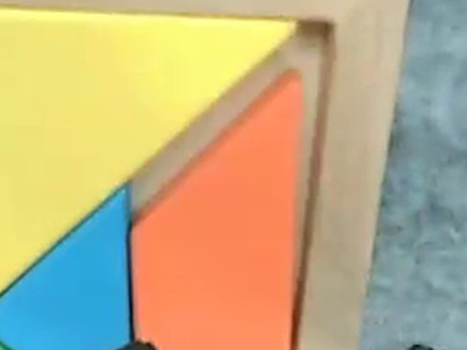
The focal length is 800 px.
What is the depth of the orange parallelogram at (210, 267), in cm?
12.8
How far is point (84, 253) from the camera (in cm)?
12.5
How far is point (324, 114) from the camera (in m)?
0.119
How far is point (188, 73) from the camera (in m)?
0.113
